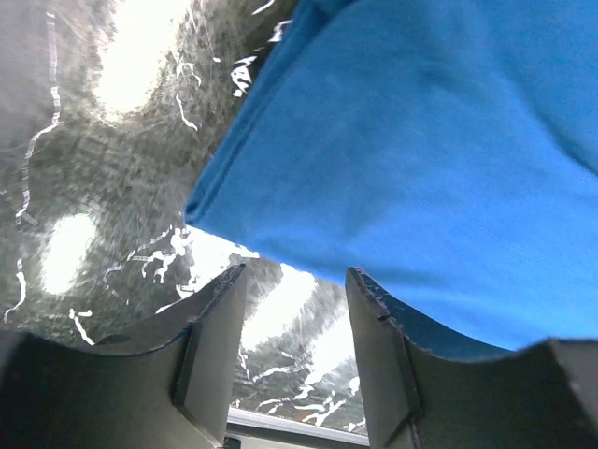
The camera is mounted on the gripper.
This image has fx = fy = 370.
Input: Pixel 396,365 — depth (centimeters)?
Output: 7.5 cm
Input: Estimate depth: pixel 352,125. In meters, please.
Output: 0.127 m
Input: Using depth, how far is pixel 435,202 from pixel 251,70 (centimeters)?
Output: 8.8 cm
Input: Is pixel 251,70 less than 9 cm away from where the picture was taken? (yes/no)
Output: No
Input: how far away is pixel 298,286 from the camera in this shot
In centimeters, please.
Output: 18.9 cm
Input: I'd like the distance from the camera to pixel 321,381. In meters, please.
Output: 0.256 m
